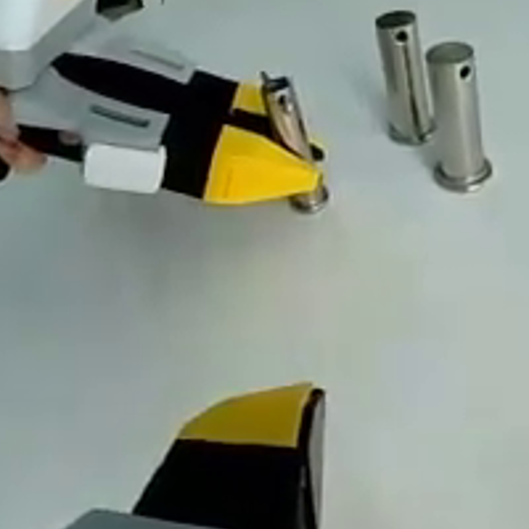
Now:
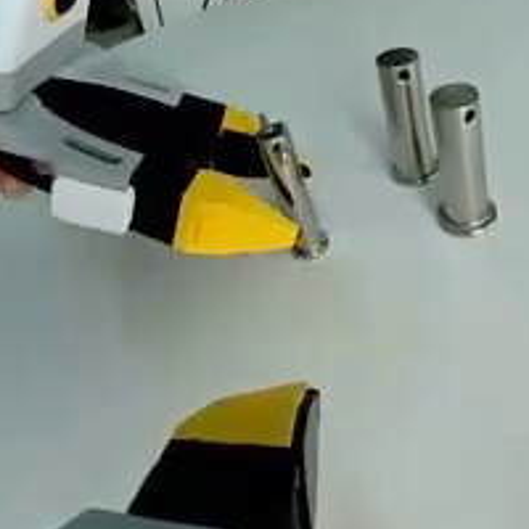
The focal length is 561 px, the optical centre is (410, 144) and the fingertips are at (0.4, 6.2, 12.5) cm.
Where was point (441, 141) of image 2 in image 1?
[437, 99]
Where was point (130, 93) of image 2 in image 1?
[142, 69]
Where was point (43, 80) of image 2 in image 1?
[57, 56]
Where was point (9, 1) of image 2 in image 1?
out of view
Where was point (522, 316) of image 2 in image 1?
[516, 272]
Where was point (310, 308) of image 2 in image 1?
[313, 265]
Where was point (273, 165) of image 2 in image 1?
[277, 117]
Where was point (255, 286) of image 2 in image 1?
[261, 246]
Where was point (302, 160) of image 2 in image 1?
[305, 115]
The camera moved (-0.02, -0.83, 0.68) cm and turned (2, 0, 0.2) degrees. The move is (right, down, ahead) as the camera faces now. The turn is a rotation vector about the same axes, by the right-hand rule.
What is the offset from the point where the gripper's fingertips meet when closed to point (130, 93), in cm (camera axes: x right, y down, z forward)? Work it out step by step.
Same point in image 1: (142, 69)
Lens distortion: too large to triangulate
Depth ≈ 22.8 cm
Right of the camera ≈ -12.5 cm
Down from the camera ≈ -2.3 cm
From the fingertips = (right, down, depth) − fingertips = (-12.5, -2.3, 22.8) − (0.4, 6.2, 12.5) = (-12.9, -8.5, 10.3) cm
Would closing now pinch that exact spot? no
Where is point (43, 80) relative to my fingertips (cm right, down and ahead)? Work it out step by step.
Same point in image 1: (57, 56)
Lens distortion: too large to triangulate
Depth ≈ 19.4 cm
Right of the camera ≈ -15.1 cm
Down from the camera ≈ -2.6 cm
From the fingertips = (right, down, depth) − fingertips = (-15.1, -2.6, 19.4) − (0.4, 6.2, 12.5) = (-15.5, -8.8, 6.9) cm
Would closing now pinch that exact spot? no
